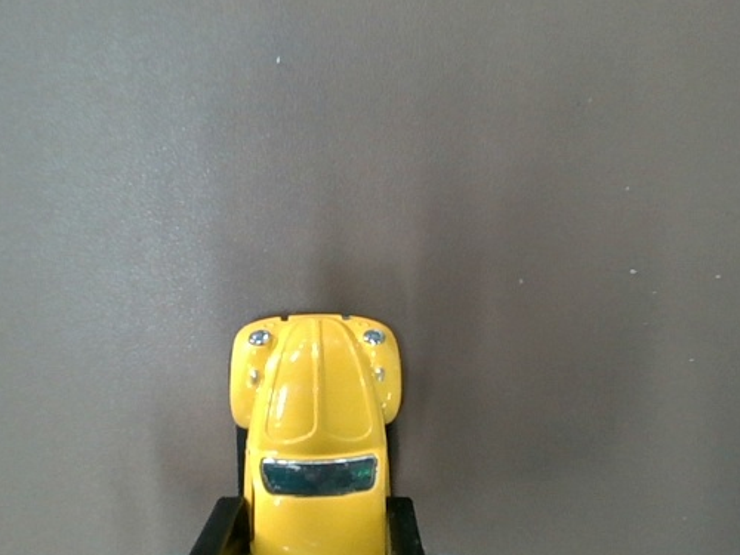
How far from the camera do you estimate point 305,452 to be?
0.142m

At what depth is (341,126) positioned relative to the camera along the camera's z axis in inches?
6.57

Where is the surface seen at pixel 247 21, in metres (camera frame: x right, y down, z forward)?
(-0.034, -0.071, 0.162)

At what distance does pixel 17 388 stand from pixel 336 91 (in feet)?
0.416

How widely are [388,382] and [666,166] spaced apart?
108mm

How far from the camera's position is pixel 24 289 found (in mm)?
160

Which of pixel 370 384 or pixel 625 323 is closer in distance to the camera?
pixel 370 384

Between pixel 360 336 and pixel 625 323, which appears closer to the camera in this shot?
pixel 360 336

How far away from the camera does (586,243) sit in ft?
0.584

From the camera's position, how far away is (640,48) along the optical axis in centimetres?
17.6

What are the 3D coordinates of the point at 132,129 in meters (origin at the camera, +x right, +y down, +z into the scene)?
(-0.067, -0.042, 0.161)

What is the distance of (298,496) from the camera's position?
13.8 centimetres

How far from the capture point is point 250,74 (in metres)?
0.163

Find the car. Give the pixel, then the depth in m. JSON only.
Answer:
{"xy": [313, 520], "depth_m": 0.138}

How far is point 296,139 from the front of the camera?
16.6 centimetres

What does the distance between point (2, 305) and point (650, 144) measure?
0.197 meters

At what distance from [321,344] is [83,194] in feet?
0.265
